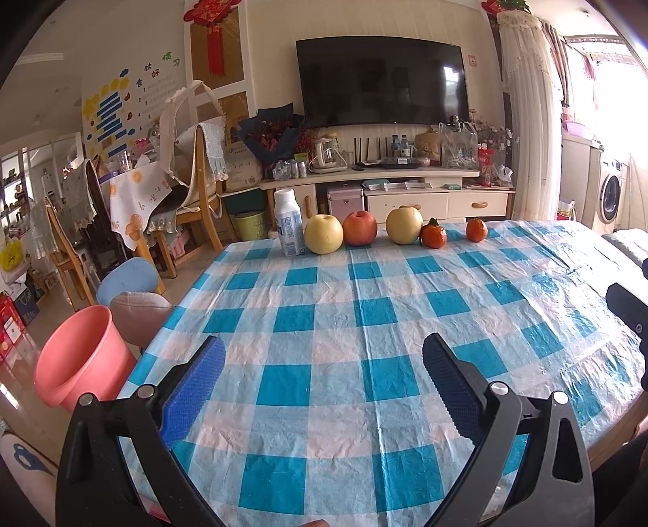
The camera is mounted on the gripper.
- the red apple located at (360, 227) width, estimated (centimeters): 7.1
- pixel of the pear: (403, 226)
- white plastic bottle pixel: (288, 227)
